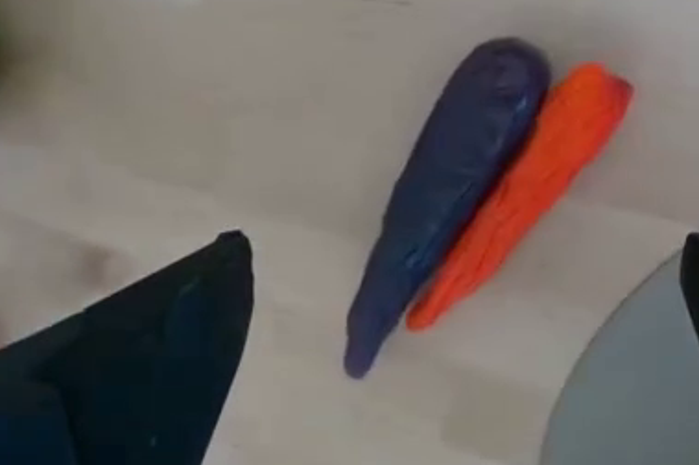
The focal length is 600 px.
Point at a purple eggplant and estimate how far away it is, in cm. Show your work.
Pixel: (480, 120)
Edges: (396, 184), (465, 224)
Apparent span = √((465 − 396)² + (224 − 184)²) = 80 px
True span ≈ 3.4 cm
Depth = focal length × true span / apparent span = 600 × 3.4 / 80 = 25.5 cm
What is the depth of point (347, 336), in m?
0.28
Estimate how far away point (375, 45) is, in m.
0.27
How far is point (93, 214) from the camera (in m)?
0.34
